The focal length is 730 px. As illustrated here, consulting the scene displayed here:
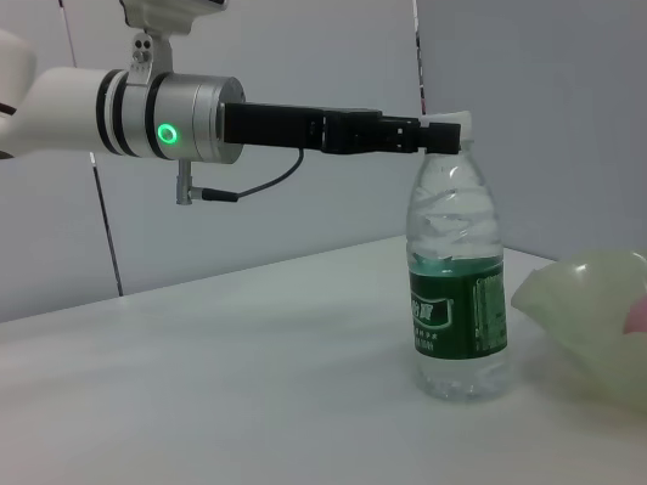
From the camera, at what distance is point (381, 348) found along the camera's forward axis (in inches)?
22.31

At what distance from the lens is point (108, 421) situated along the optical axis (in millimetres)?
495

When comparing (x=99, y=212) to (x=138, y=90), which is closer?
(x=138, y=90)

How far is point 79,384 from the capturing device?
56.6 cm

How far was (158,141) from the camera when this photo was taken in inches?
18.37

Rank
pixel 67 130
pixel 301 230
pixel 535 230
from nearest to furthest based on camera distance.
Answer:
pixel 67 130, pixel 535 230, pixel 301 230

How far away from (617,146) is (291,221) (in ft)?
1.255

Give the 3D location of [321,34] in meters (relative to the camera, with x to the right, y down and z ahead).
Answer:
(-0.002, -0.237, 0.847)

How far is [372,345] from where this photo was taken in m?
0.572

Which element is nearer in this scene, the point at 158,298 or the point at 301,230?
the point at 158,298

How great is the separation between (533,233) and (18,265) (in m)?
0.538

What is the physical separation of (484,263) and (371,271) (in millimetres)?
354

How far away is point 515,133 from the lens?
2.489 ft

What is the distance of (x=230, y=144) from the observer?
45.8 cm

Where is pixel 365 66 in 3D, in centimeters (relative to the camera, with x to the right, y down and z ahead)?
(4.9, -20.8, 87.3)

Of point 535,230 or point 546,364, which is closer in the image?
point 546,364

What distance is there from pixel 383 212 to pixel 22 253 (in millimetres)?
418

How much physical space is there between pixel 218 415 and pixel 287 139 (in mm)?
186

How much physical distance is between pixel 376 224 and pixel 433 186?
486 millimetres

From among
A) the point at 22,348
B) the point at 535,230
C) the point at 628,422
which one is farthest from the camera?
the point at 535,230

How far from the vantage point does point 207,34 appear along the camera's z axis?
80.2 centimetres

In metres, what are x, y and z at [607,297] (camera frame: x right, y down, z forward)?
(0.204, 0.039, 0.531)

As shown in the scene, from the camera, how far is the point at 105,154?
2.589 ft
